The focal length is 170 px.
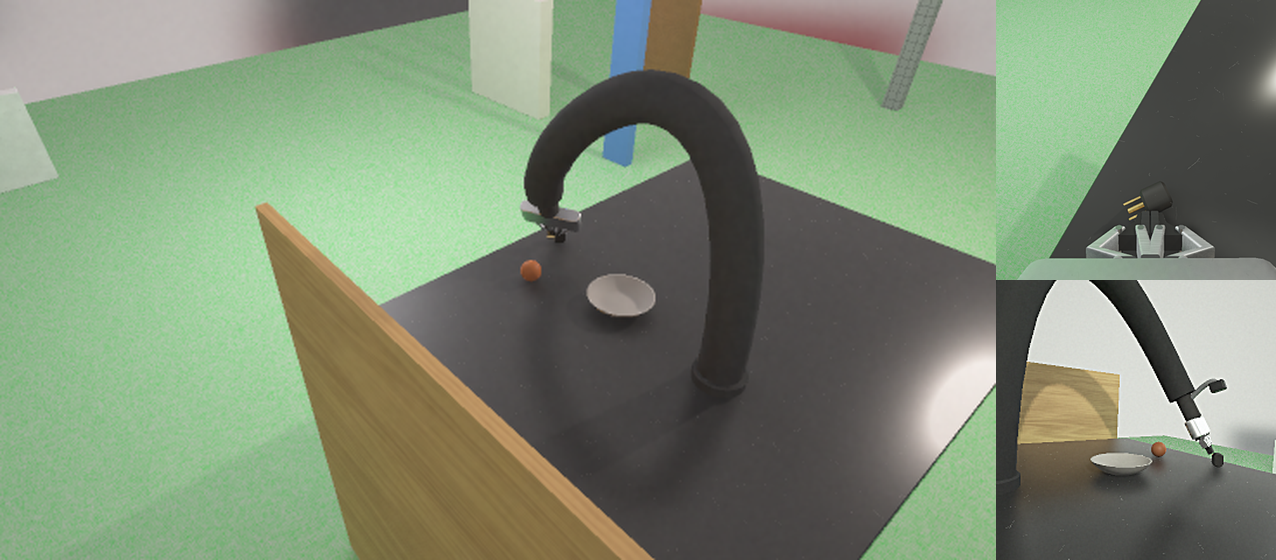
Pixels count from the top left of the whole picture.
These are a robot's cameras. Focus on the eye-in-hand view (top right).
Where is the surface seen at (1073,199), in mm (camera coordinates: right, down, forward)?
(-285, 282, 850)

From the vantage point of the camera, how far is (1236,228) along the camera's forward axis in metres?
0.16

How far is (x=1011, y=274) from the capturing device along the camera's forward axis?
77.0 cm

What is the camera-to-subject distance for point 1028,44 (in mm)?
1246

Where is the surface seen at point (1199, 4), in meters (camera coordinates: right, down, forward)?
(0.104, -0.219, 0.271)

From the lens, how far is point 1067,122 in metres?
1.00

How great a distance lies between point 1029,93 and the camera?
43.16 inches

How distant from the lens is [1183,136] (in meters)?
0.20

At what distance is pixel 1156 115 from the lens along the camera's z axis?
20.8 centimetres

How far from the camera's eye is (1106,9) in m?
1.32
